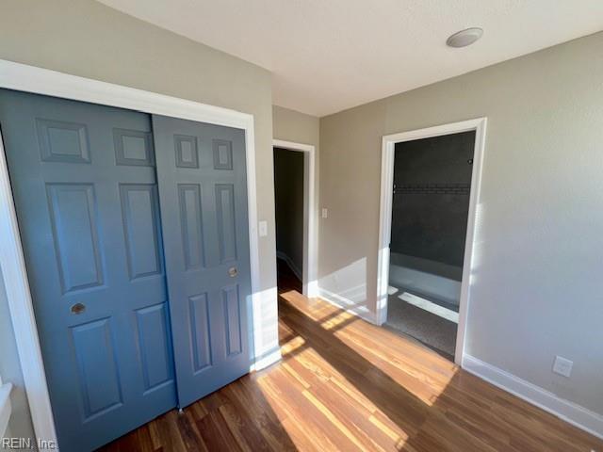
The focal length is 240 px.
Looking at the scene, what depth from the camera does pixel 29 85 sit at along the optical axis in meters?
1.06

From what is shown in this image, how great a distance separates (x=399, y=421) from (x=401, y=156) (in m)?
3.57

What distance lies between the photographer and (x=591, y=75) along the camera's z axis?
143 centimetres

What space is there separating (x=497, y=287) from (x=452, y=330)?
0.99 m

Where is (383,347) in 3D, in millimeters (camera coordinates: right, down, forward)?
(814, 1204, 2379)

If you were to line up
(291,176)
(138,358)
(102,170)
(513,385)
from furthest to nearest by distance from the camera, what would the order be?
(291,176) > (513,385) > (138,358) > (102,170)

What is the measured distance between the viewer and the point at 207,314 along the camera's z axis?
68.6 inches

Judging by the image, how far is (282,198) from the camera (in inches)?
189

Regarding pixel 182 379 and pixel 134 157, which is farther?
pixel 182 379

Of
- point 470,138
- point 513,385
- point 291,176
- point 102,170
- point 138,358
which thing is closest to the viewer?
point 102,170

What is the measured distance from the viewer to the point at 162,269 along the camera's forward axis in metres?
1.55

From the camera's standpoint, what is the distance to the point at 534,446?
1.46m

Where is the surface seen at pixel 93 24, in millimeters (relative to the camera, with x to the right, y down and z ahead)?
(-1038, -1010, 1204)

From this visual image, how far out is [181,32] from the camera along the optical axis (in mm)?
1432

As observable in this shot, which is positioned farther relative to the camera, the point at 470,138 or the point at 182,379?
the point at 470,138

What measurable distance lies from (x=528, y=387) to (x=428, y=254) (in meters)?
2.18

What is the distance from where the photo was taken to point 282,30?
1.40m

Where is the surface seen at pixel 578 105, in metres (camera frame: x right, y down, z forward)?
(1.70, -0.74, 1.48)

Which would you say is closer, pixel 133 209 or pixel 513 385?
pixel 133 209

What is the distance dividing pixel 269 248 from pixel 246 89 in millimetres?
1235

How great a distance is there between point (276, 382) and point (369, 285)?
143 centimetres

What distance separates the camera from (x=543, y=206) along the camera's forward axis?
5.38 ft

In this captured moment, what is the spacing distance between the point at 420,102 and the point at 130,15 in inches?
85.8
